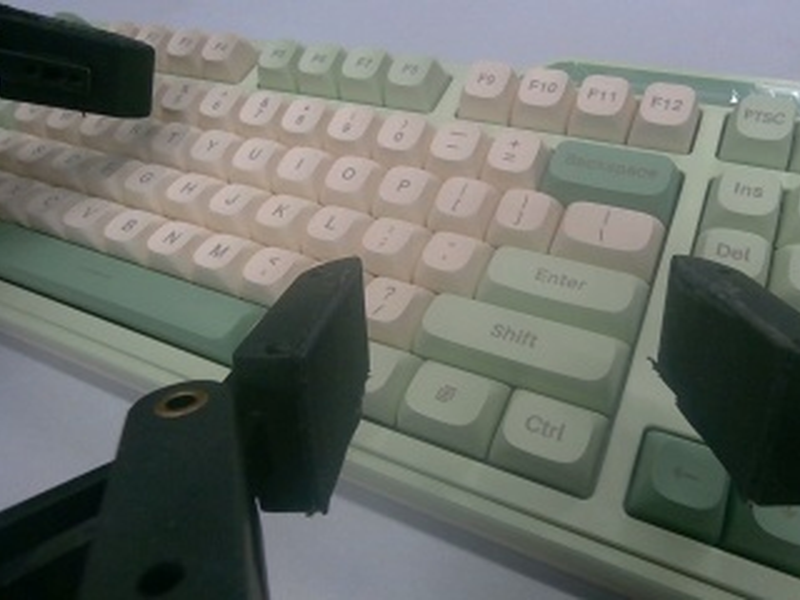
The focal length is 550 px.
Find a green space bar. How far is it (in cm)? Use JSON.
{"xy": [198, 318], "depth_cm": 14.5}
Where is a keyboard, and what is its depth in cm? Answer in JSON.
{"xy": [516, 186], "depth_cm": 15.8}
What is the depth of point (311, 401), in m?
0.072
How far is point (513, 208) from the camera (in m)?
0.150
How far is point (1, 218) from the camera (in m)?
0.188
